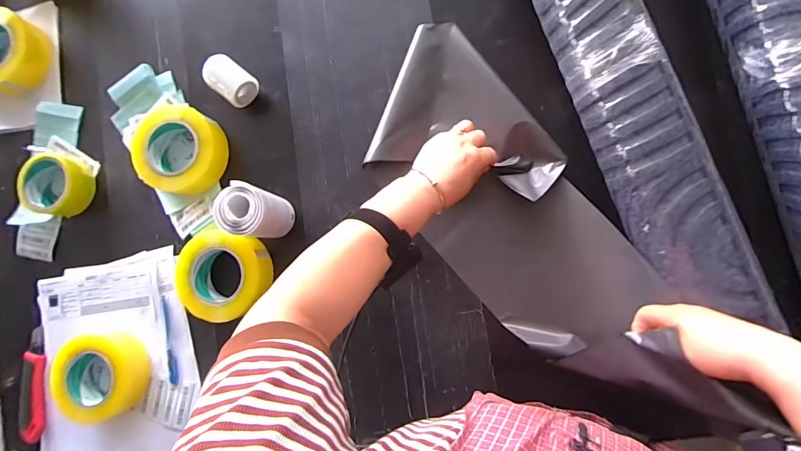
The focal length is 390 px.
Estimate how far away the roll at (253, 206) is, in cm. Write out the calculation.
Opposite edges: (215, 197), (291, 228)
True size ≈ 11.5 cm
Size in the image = √((291 - 215)² + (228 - 197)²) = 82 px
Distance = focal length × true size / size in the image = 390 × 11.5 / 82 = 54.7 cm
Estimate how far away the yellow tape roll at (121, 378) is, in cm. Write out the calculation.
Opposite edges: (49, 376), (151, 376)
True size ≈ 15.9 cm
Size in the image = 151 - 49 = 102 px
Distance = focal length × true size / size in the image = 390 × 15.9 / 102 = 60.8 cm
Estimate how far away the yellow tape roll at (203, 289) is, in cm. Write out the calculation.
Opposite edges: (174, 275), (273, 275)
True size ≈ 14.6 cm
Size in the image = 273 - 174 = 99 px
Distance = focal length × true size / size in the image = 390 × 14.6 / 99 = 57.5 cm
